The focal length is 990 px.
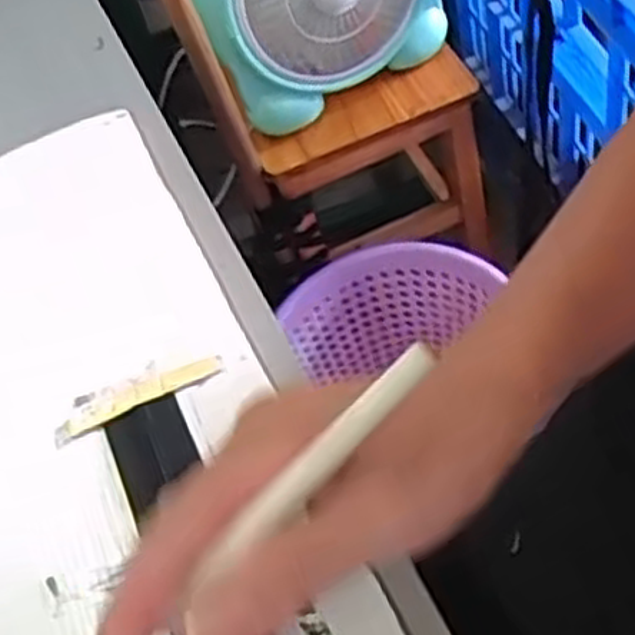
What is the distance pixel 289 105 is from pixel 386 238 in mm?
200

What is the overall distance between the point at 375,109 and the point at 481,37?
0.893 ft

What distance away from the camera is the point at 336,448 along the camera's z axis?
273mm

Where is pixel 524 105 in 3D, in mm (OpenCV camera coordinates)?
(232, -239, 1089)

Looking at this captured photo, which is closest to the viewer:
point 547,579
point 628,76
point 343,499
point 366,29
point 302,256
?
point 343,499

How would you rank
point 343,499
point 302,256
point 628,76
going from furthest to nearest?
point 302,256 → point 628,76 → point 343,499

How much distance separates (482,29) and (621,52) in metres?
0.345

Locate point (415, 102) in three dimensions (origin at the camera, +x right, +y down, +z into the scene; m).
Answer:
(0.093, -0.205, 0.931)

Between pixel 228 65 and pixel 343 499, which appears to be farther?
pixel 228 65

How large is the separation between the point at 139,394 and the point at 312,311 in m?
0.627

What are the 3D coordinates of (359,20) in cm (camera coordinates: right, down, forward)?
(3.9, -27.2, 89.8)

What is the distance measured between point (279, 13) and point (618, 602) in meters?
0.583

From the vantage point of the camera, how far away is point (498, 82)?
1.144 meters

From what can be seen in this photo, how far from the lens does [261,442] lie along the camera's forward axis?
0.938ft

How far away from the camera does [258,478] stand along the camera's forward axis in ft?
0.915

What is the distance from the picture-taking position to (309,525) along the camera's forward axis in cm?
27.9

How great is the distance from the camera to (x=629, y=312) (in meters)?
0.386

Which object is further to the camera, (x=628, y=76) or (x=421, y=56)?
(x=421, y=56)

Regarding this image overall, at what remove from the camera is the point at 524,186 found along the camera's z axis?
1204 mm

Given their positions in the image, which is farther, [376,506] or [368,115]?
[368,115]

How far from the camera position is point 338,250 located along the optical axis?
1031 millimetres

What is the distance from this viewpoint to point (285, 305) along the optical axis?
1032 millimetres

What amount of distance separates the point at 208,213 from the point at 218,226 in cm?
1.0
